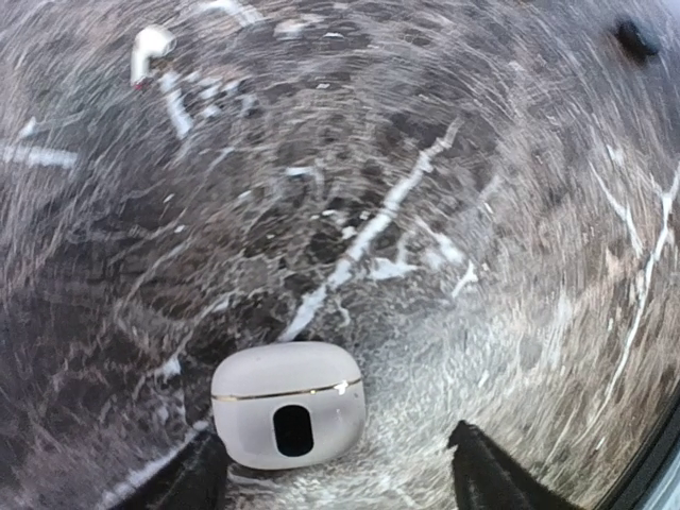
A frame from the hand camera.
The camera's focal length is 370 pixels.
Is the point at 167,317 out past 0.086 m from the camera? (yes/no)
Yes.
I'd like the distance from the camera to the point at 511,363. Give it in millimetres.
Approximately 151 mm.
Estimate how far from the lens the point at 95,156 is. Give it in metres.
Approximately 0.135 m.
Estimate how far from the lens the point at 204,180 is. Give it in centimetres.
It's about 14.2 cm away.
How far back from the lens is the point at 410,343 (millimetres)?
Its depth is about 145 mm.
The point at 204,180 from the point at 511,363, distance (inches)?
I'd say 6.3 in.
